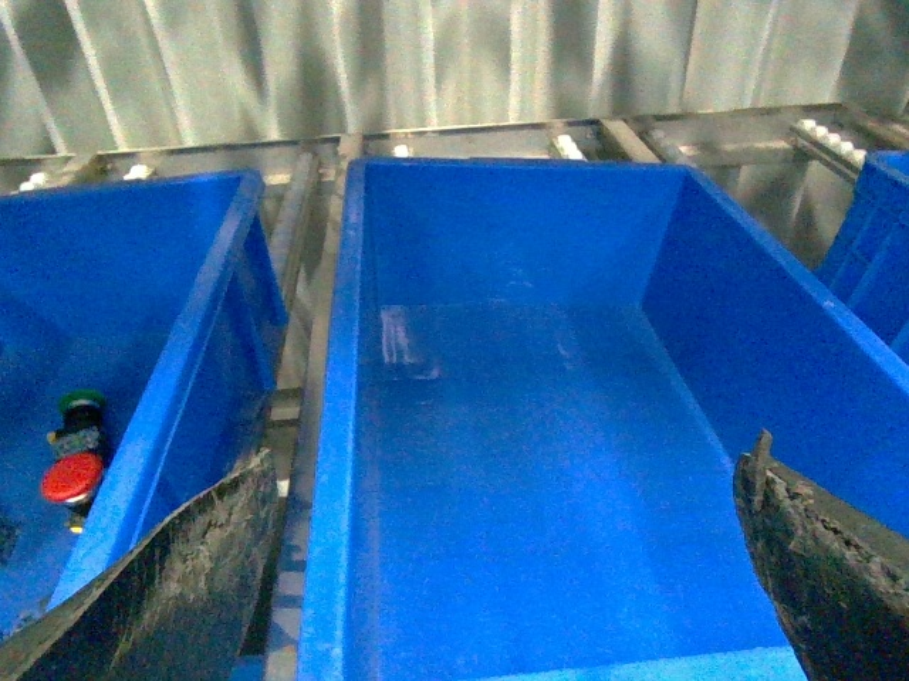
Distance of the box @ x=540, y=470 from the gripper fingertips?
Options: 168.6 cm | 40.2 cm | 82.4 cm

40.2 cm

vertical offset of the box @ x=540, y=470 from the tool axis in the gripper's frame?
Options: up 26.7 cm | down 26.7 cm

down 26.7 cm

